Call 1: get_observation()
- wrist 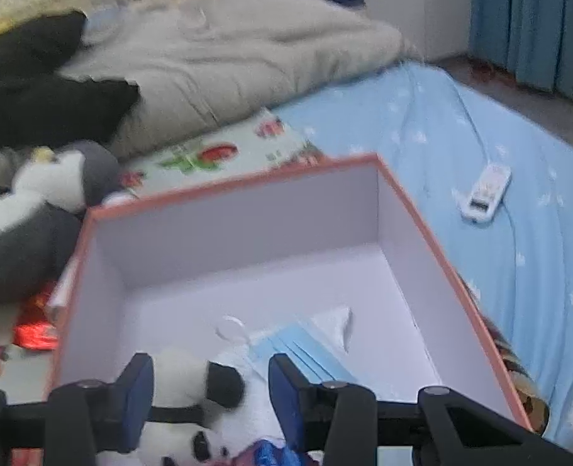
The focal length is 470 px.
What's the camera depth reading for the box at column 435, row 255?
36.7 cm

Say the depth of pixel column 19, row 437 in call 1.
7.5 cm

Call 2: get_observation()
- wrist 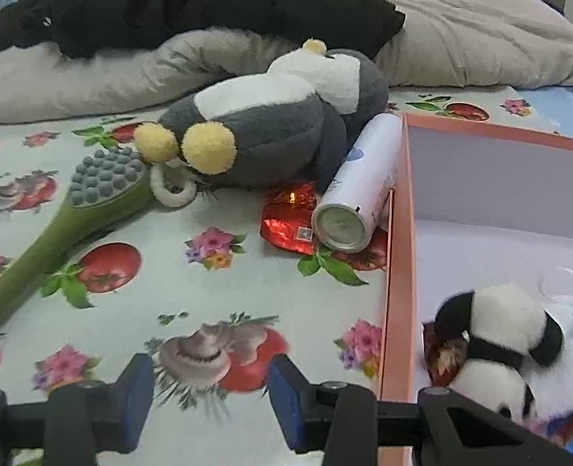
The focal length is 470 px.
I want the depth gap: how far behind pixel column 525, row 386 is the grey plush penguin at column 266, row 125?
16.9 cm

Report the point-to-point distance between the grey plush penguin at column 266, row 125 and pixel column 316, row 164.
8.9 cm

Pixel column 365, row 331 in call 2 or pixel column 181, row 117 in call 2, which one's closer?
Pixel column 365, row 331 in call 2

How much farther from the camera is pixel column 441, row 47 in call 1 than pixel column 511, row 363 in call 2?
191.0 cm

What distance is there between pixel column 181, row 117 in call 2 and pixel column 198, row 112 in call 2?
2.0 cm

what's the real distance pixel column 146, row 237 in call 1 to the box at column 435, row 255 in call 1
29.4 cm

